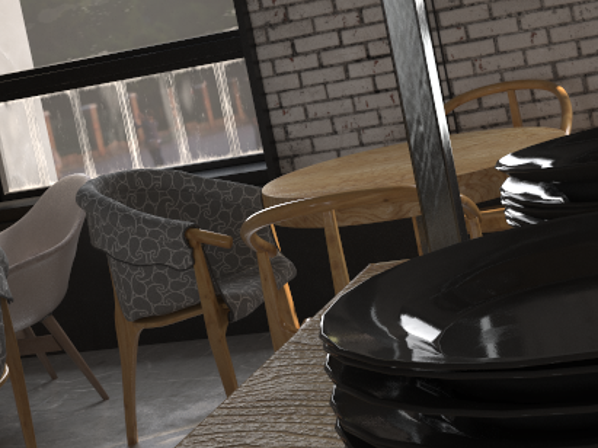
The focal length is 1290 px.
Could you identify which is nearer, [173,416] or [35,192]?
[173,416]

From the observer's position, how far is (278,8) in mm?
5230

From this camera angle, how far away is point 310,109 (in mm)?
5280

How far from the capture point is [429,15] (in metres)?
5.03

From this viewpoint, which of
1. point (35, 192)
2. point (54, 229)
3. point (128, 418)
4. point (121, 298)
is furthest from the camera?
point (35, 192)

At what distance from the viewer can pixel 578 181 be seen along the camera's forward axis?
98cm

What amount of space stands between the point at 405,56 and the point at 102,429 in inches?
137

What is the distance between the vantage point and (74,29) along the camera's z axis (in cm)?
588

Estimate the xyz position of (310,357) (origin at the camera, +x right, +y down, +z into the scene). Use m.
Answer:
(0.01, 0.11, 1.13)

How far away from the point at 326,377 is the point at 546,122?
4053 millimetres

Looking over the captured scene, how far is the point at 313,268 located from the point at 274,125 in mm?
613

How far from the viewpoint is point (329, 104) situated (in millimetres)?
5249

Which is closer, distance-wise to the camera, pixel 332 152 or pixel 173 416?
pixel 173 416

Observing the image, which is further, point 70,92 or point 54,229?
point 70,92

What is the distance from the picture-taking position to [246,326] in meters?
5.56

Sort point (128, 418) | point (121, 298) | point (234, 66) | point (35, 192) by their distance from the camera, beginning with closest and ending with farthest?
point (121, 298) < point (128, 418) < point (234, 66) < point (35, 192)

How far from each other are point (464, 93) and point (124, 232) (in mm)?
1544

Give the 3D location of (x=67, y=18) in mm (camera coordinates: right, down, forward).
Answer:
(-1064, -945, 5881)

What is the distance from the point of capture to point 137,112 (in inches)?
231

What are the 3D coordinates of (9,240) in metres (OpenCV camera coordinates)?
(-1.19, 0.07, 5.36)

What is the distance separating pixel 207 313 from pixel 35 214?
1.67m

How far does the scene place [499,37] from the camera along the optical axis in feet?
16.3

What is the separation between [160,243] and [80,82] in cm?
219
